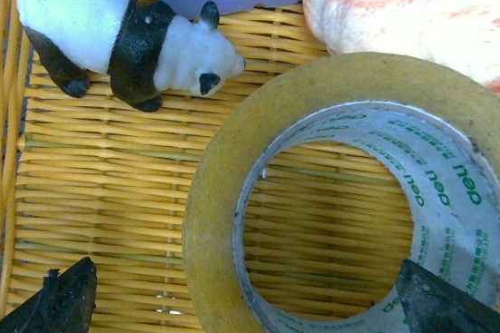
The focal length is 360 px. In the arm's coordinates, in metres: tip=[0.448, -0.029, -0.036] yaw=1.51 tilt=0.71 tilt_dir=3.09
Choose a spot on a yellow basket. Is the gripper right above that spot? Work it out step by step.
Yellow basket: pixel (39, 180)
Going straight down, the gripper lands at: (245, 272)
Error right in the image ≈ -0.082 m
Error up in the image ≈ 0.036 m
Image right, in the arm's axes = (cos(yaw), sin(yaw)) = (cos(1.51), sin(1.51)) = (0.061, 0.998)
Image up, in the arm's axes = (-sin(yaw), cos(yaw)) = (-0.998, 0.061)
Move = error right * image right + error up * image up = -0.082 * (0.061, 0.998) + 0.036 * (-0.998, 0.061) = (-0.041, -0.080) m
Goal = tip + move = (0.448, -0.029) + (-0.041, -0.080) = (0.407, -0.109) m
Distance to move = sqrt((-0.041)^2 + (-0.080)^2) = 0.090 m
Lined up (within 0.02 m)? 0.090 >= 0.02, so no
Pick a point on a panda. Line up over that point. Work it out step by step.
Panda: pixel (83, 27)
Going straight down, the gripper lands at: (245, 272)
Error right in the image ≈ -0.052 m
Error up in the image ≈ 0.074 m
Image right, in the arm's axes = (cos(yaw), sin(yaw)) = (cos(1.51), sin(1.51)) = (0.061, 0.998)
Image up, in the arm's axes = (-sin(yaw), cos(yaw)) = (-0.998, 0.061)
Move = error right * image right + error up * image up = -0.052 * (0.061, 0.998) + 0.074 * (-0.998, 0.061) = (-0.077, -0.047) m
Goal = tip + move = (0.448, -0.029) + (-0.077, -0.047) = (0.371, -0.076) m
Distance to move = sqrt((-0.077)^2 + (-0.047)^2) = 0.090 m
Lined up before the move (within 0.02 m)? 0.090 >= 0.02, so no
